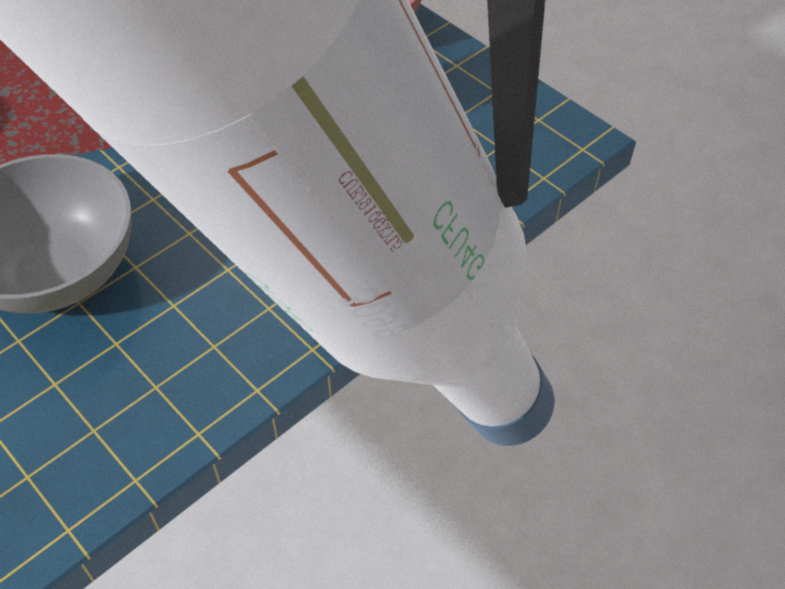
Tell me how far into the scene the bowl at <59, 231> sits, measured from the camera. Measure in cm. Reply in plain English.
It's roughly 66.0 centimetres from the lens.
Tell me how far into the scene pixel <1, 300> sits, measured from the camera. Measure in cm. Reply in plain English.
It's roughly 57.1 centimetres from the lens.
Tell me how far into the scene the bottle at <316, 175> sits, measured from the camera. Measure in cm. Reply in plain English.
It's roughly 16.0 centimetres from the lens.
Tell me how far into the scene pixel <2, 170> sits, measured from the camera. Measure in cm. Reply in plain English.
It's roughly 63.7 centimetres from the lens.
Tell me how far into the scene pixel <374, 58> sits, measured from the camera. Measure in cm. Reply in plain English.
It's roughly 15.4 centimetres from the lens.
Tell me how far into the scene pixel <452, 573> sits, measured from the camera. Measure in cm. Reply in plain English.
It's roughly 125.7 centimetres from the lens.
